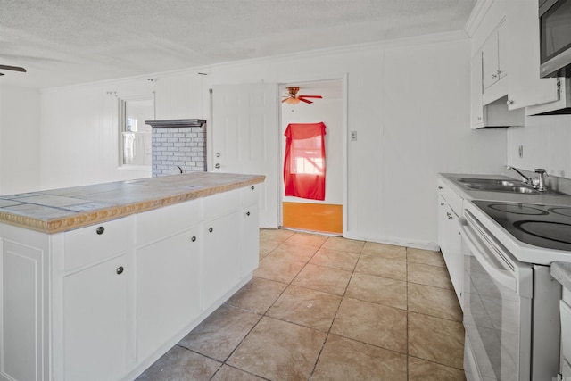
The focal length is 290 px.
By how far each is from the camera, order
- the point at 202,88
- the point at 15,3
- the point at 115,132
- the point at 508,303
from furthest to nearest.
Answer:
the point at 115,132
the point at 202,88
the point at 15,3
the point at 508,303

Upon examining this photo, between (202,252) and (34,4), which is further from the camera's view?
(34,4)

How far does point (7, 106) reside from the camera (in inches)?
229

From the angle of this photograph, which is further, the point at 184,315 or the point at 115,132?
the point at 115,132

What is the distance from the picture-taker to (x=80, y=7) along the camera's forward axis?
107 inches

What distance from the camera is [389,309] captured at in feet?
6.86

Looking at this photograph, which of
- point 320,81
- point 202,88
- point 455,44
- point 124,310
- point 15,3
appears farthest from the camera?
point 202,88

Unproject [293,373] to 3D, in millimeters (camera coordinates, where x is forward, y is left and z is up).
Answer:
(1496, -44, -943)

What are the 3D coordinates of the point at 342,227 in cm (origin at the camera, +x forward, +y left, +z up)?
(432, -84, -56)

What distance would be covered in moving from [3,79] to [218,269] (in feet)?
20.9

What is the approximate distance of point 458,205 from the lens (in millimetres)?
2029

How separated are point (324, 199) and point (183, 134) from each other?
3.13 metres

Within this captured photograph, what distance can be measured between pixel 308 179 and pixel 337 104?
5.54ft

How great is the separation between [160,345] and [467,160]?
11.0ft

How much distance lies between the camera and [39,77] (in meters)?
5.18

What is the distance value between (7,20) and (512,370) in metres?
4.66

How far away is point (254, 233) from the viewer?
8.01 ft

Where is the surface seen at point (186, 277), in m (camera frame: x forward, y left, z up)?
(1.67, 0.57, -0.50)

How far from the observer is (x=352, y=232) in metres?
3.73

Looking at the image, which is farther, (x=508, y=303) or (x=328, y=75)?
(x=328, y=75)

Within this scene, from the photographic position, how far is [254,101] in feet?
13.4

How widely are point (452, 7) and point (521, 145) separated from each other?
1.42 meters

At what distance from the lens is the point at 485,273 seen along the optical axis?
106 cm
